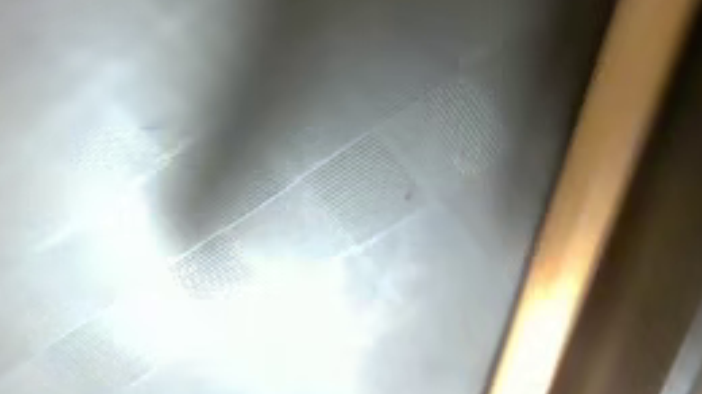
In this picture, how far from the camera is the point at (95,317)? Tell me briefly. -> Roughly 12.6 cm from the viewpoint.
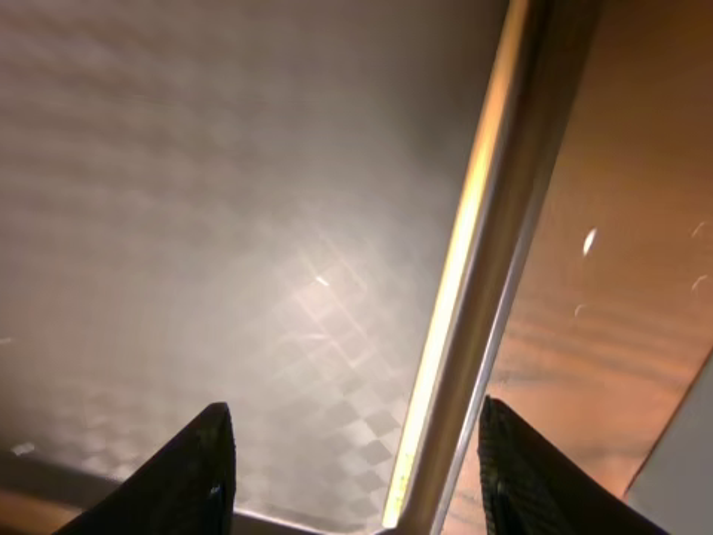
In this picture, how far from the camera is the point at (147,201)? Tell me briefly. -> Roughly 19.6 cm from the viewpoint.
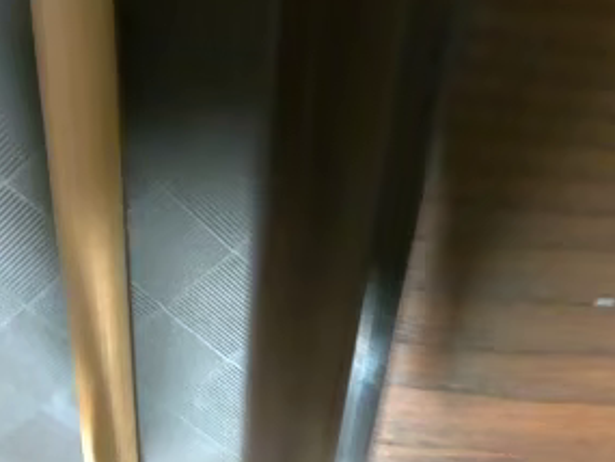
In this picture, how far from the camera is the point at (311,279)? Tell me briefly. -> Roughly 9.2 cm from the viewpoint.
